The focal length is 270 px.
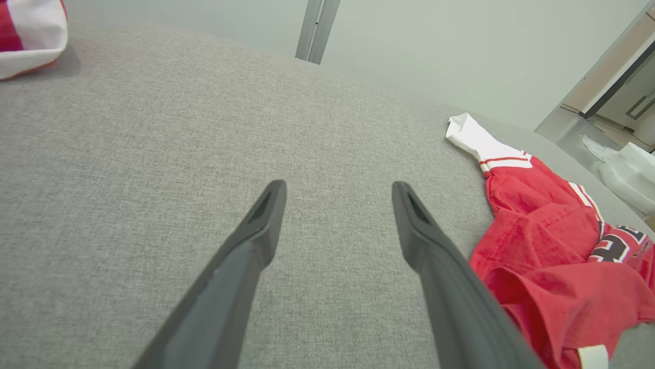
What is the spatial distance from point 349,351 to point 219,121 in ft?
0.65

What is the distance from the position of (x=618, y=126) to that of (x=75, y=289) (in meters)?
5.03

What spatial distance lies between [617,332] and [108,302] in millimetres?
325

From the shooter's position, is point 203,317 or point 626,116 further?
point 626,116

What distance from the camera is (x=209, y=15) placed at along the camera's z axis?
0.62 meters

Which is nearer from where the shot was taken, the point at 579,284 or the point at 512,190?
the point at 579,284

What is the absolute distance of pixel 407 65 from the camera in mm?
785

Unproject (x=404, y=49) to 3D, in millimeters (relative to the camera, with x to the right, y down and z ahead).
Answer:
(225, -394, 749)

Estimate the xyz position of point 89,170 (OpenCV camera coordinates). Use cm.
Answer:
(-14.9, -0.8, 16.2)

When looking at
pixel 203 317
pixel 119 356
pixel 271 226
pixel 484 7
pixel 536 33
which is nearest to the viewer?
pixel 203 317

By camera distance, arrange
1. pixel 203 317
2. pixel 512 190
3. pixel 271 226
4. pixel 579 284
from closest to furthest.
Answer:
pixel 203 317 → pixel 271 226 → pixel 579 284 → pixel 512 190

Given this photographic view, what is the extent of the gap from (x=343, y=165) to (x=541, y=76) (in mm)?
1052

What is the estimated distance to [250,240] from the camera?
3.14 inches

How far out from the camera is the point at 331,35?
0.70 m

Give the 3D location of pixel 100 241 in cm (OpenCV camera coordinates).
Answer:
(-12.3, 3.1, 14.1)

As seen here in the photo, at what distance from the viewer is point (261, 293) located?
0.499 feet

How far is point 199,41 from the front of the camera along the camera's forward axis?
1.081ft

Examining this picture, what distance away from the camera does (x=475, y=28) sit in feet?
2.41

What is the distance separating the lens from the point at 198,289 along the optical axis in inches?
2.60

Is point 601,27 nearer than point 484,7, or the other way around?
point 484,7

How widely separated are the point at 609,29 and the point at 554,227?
107.5 cm

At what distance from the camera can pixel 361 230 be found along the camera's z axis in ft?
0.65

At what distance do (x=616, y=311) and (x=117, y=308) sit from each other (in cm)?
32.3
